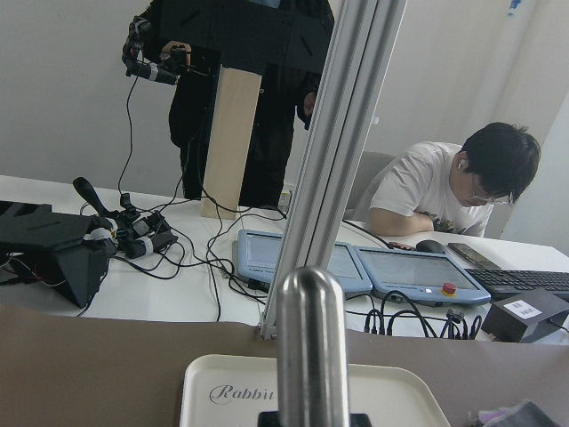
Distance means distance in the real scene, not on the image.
<question>I want to know how far pixel [531, 59] is from pixel [360, 220]. No need to be exact. Reply in plain English.</question>
<answer>My estimate is 1.4 m.</answer>
<question>Depth of pixel [461, 256] minus depth of pixel [30, 406]? No need to be exact. Reply in plain English.</question>
<answer>Just about 0.9 m.</answer>
<question>From where this photo was taken, how far away is pixel [360, 220]? No need to be exact. Reply in plain English.</question>
<answer>1.5 m, roughly.</answer>
<question>Which sits closer to the camera, pixel [519, 48] or pixel [154, 382], in this frame? Reply in plain English.</question>
<answer>Pretty sure it's pixel [154, 382].</answer>
<question>If you measured from the camera, would pixel [531, 59] or pixel [296, 283] be closer? Reply in plain English.</question>
<answer>Pixel [296, 283], it seems.</answer>
